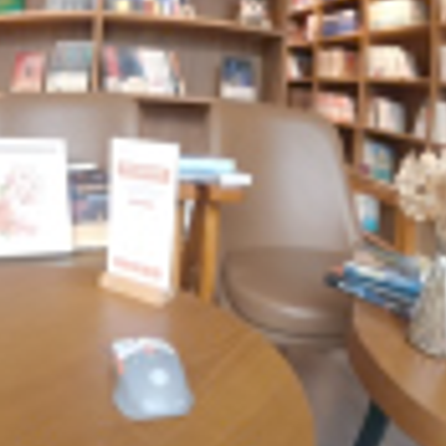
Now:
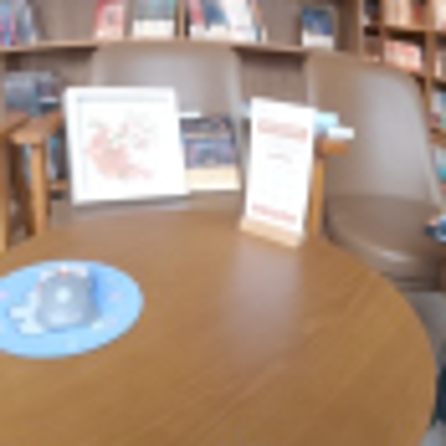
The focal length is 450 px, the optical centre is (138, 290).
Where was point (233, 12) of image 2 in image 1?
[150, 64]
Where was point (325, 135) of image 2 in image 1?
[216, 182]
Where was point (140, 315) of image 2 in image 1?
out of view
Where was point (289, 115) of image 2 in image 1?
[151, 155]
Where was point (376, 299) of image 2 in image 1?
[248, 363]
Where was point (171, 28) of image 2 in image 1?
[85, 80]
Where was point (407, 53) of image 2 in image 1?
[339, 105]
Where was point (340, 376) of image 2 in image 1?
out of view
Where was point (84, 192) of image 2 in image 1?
out of view
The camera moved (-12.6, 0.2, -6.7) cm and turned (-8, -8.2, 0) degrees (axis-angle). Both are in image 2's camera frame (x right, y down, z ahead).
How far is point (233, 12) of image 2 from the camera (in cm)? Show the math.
In image 1: (150, 64)
Lens distortion: too large to triangulate
Depth ≈ 172.7 cm
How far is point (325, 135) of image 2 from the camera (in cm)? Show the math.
In image 1: (216, 182)
Lens distortion: too large to triangulate
Depth ≈ 89.3 cm
